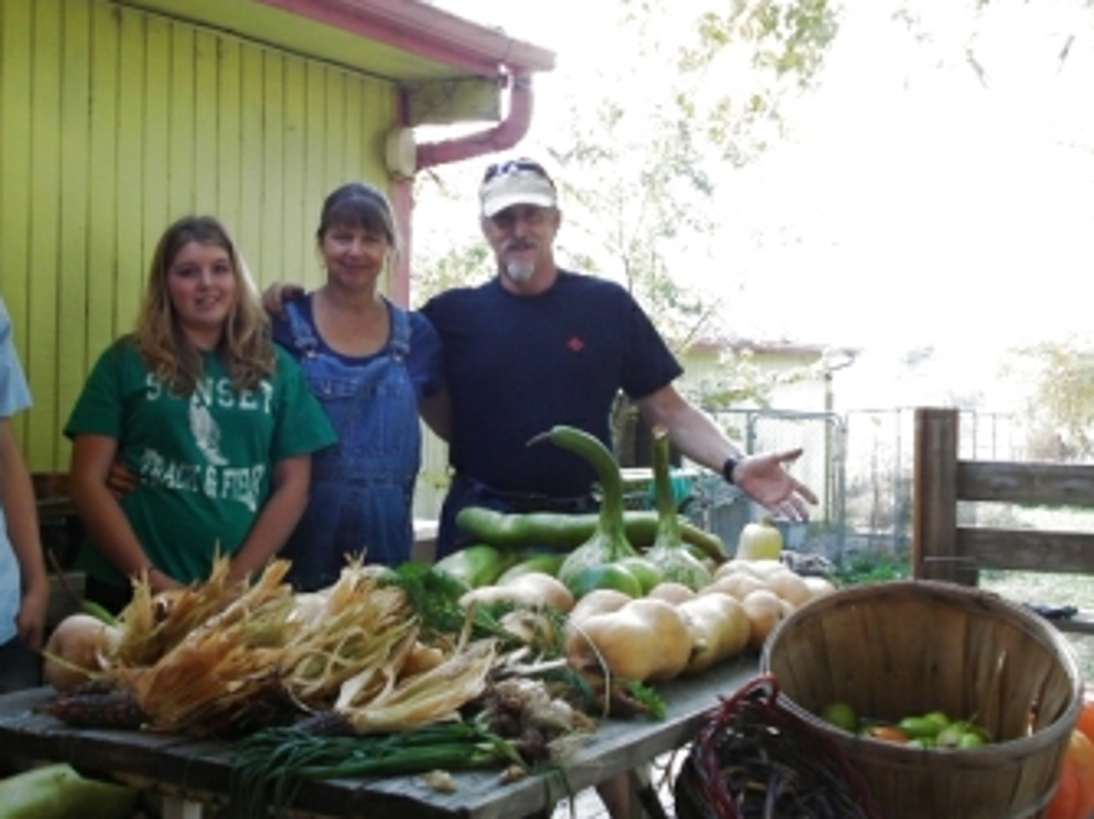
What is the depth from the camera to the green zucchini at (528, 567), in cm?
379.5
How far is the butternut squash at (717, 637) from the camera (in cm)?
324.2
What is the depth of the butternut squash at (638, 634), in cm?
286.1
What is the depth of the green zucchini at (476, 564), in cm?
390.0
